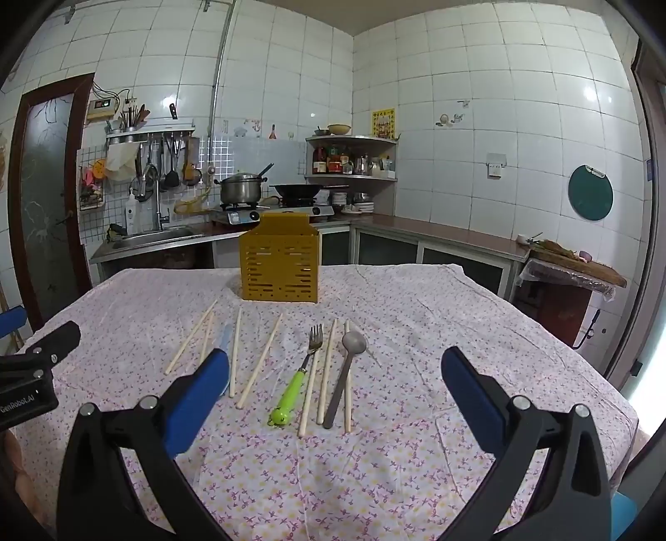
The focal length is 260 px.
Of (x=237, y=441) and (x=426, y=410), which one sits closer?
(x=237, y=441)

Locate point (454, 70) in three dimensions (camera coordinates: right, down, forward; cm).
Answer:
(91.5, -154.3, 132.1)

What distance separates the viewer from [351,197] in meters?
2.21

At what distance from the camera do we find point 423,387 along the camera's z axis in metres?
0.28

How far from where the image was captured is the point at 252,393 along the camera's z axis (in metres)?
0.26

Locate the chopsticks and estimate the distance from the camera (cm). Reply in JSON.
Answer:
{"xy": [259, 363], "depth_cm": 30.9}

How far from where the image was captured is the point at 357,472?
17.1 cm

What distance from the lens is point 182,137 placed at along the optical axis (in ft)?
4.06

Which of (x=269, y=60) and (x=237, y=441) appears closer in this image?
(x=237, y=441)

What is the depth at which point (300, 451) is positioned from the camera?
19.0 cm

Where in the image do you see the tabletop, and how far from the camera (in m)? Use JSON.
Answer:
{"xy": [416, 300], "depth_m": 0.505}

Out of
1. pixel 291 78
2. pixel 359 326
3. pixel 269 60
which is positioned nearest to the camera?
pixel 359 326

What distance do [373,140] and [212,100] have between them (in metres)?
1.26

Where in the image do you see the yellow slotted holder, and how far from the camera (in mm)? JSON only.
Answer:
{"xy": [280, 266], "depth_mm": 477}

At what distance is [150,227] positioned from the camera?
50.70 inches

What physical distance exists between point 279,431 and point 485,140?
191.0 centimetres

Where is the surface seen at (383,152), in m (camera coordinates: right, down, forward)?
(0.416, -1.019, 1.966)

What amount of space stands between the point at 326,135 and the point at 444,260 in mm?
1375

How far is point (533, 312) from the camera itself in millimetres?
1150

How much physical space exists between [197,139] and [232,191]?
0.51 meters
